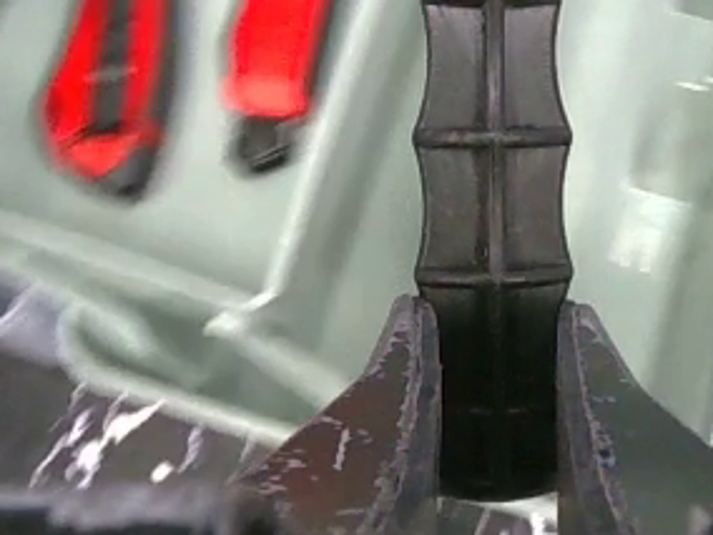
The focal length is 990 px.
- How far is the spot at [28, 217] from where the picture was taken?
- roughly 32.6 centimeters
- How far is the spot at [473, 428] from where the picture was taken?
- roughly 13.3 centimeters
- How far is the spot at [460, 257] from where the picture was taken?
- roughly 13.3 centimeters
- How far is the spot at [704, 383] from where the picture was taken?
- roughly 32.5 centimeters
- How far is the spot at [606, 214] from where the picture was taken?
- roughly 44.1 centimeters
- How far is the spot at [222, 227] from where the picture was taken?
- roughly 31.8 centimeters
